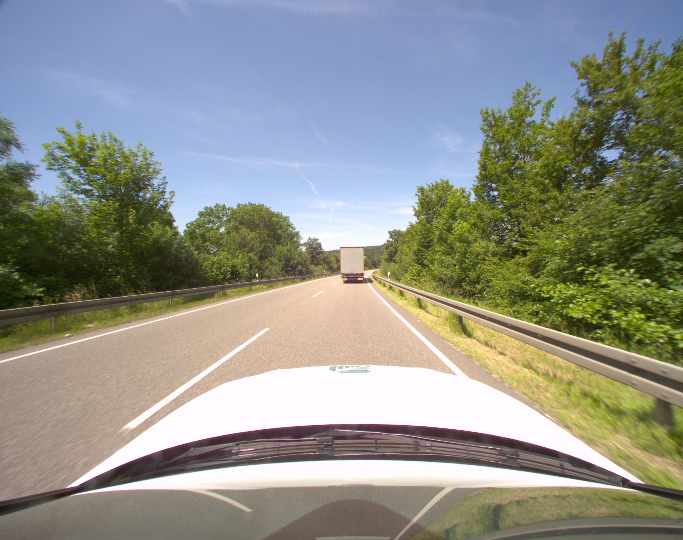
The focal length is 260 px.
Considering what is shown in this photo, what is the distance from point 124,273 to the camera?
1326 cm

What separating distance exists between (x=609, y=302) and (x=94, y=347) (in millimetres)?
10062

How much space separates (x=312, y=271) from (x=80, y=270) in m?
44.3

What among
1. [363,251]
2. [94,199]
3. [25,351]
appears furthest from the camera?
[363,251]

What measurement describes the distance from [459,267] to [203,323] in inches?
456

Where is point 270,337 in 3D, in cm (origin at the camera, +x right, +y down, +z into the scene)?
(-174, 156, 586)

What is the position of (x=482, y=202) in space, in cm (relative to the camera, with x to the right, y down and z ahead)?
(725, -348, 1364)

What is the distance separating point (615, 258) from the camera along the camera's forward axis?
523 cm

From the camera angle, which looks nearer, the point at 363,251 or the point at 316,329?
the point at 316,329

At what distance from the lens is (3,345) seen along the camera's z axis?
5204 mm

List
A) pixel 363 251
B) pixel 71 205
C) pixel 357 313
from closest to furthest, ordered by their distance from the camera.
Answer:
pixel 357 313 < pixel 71 205 < pixel 363 251

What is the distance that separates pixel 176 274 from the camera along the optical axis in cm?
1589

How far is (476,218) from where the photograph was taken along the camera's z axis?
13.5m

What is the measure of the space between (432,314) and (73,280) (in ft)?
47.0

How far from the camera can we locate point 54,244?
398 inches

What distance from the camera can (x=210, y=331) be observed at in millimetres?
6541

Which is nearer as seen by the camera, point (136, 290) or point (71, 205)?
point (71, 205)

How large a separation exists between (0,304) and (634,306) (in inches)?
637

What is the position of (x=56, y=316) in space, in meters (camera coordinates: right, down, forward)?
(-7.07, 1.16, 6.24)

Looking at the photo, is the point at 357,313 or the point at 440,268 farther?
the point at 440,268

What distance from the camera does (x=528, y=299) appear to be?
724 centimetres

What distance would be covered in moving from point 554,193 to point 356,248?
19.3m

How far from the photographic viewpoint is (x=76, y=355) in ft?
15.2
